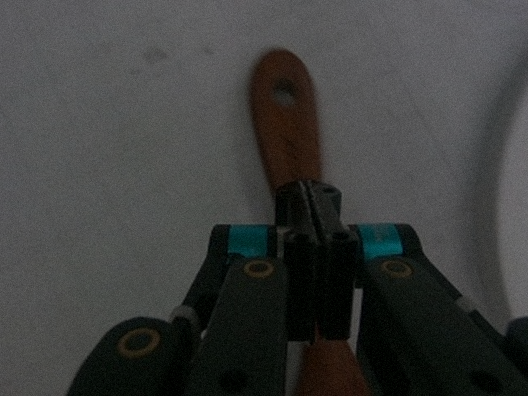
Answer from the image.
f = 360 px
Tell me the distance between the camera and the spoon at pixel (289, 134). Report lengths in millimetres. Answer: 120
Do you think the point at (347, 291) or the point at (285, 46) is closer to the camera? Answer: point at (347, 291)
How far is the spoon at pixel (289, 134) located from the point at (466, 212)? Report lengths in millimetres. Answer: 71
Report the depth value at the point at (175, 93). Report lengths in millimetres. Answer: 137
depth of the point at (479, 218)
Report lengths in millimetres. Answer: 127
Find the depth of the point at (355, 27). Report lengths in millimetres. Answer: 135
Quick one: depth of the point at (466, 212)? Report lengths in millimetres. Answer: 129
